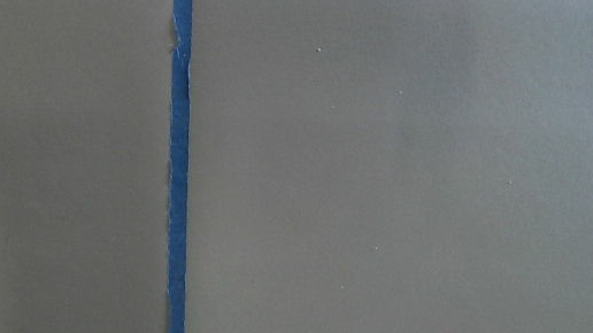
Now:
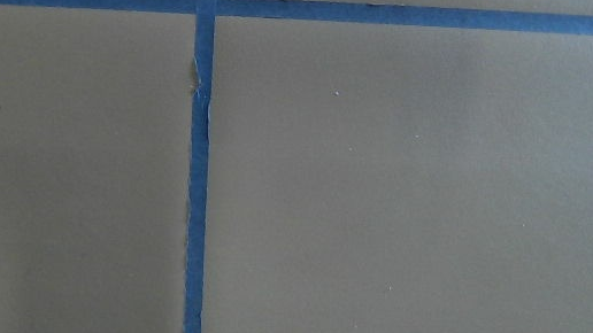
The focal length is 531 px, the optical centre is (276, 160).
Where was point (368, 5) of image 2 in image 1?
out of view
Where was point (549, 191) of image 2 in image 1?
[536, 146]
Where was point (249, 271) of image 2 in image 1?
[233, 233]
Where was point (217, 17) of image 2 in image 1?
out of view
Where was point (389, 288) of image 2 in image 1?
[375, 248]
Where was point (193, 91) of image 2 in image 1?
[172, 49]
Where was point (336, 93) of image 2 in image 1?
[318, 49]
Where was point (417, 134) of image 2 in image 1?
[401, 91]
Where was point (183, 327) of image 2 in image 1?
[167, 291]
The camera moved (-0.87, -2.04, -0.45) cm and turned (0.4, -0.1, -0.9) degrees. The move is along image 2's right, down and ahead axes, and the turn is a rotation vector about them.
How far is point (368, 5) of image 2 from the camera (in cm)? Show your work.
Match in image 1: out of view, so can't triangulate
Depth ≈ 28.7 cm
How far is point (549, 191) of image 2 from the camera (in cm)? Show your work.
Match in image 1: (536, 146)
Lens distortion: small
With the camera's turn undone = (536, 146) rotated by (-0.4, 0.1, 0.9) degrees = (537, 154)
Disparity in y = 154 − 191 = -37 px
Pixels from centre = 154 − 160 = -6 px
Depth = (focal length × move down − pixels from centre × move ahead) / disparity = (531 × (-2.04) − (-6) × (-0.45)) / (-37) = (-1083.24 − 2.7) / (-37) = -1085.94 / (-37) = 29.3 cm
